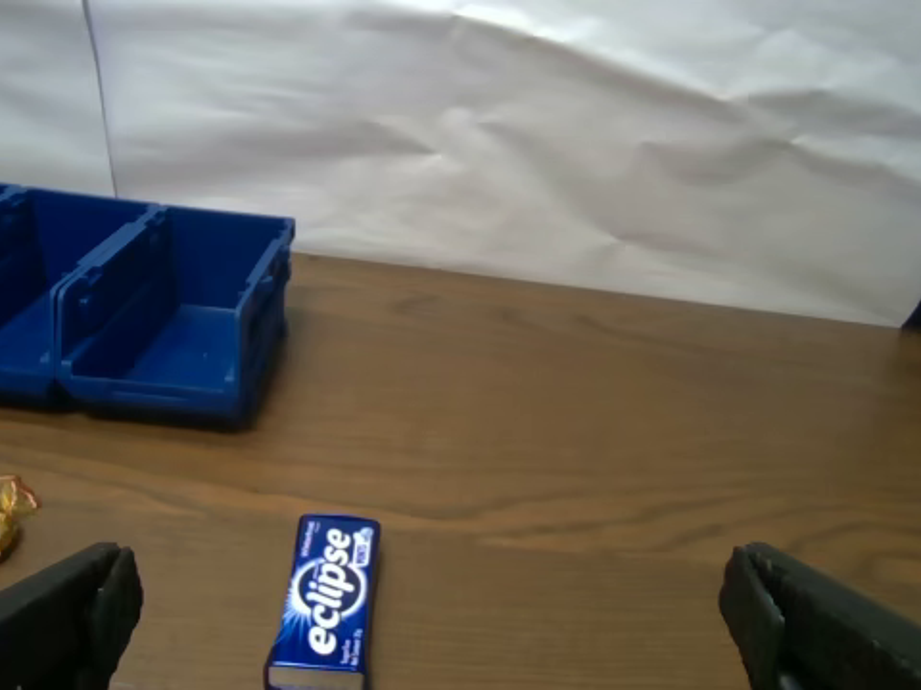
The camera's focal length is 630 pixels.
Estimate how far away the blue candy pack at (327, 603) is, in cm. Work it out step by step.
Real size ≈ 3.4 cm
Edges: (287, 600), (371, 607)
Apparent size = √((371 − 287)² + (607 − 600)²) = 84 px
Distance from the camera = focal length × real size / apparent size = 630 × 3.4 / 84 = 25.5 cm
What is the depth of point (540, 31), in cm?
48.8
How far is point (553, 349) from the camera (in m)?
0.515
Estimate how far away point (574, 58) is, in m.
0.498
